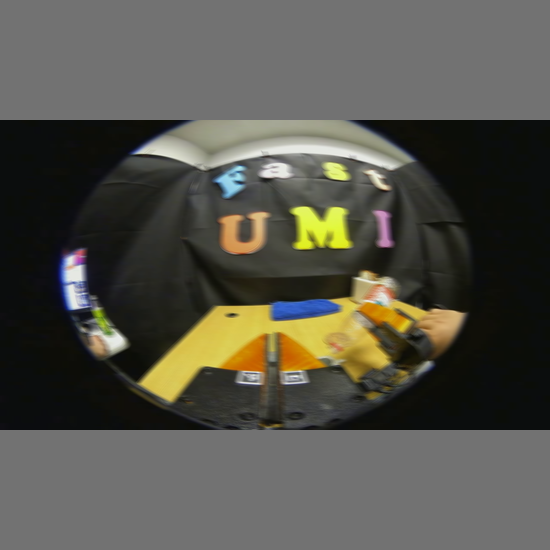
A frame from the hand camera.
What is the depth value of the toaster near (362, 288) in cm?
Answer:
It's about 61.6 cm away.
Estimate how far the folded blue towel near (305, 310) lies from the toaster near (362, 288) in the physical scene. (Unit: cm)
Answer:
Looks like 34.5 cm.
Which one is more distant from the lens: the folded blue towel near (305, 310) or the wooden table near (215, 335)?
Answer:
That's the folded blue towel.
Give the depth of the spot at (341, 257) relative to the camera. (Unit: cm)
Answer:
The spot at (341, 257) sits about 70.9 cm away.
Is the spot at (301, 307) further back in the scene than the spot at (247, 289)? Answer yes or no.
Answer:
no
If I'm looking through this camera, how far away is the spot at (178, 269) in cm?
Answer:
Close to 68.9 cm.
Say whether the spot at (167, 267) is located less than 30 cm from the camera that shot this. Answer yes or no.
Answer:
no
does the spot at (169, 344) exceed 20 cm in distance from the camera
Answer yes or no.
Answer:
yes
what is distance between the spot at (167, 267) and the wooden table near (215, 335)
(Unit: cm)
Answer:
Around 53.0 cm.
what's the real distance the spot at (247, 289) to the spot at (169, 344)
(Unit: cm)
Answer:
About 64.4 cm apart.
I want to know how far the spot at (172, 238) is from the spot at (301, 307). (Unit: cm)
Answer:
Estimated: 85.7 cm.
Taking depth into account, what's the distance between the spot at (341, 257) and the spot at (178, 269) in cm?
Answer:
About 96.7 cm.
